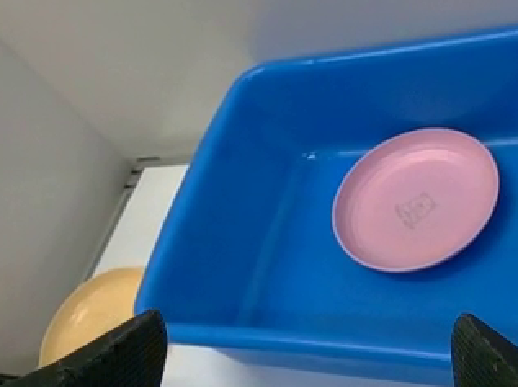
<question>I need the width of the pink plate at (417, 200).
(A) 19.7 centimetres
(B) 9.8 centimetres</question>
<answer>(A) 19.7 centimetres</answer>
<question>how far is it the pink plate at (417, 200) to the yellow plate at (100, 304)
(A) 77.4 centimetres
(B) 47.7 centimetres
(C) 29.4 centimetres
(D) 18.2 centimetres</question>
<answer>(B) 47.7 centimetres</answer>
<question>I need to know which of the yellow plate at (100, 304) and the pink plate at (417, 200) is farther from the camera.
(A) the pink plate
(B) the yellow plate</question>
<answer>(B) the yellow plate</answer>
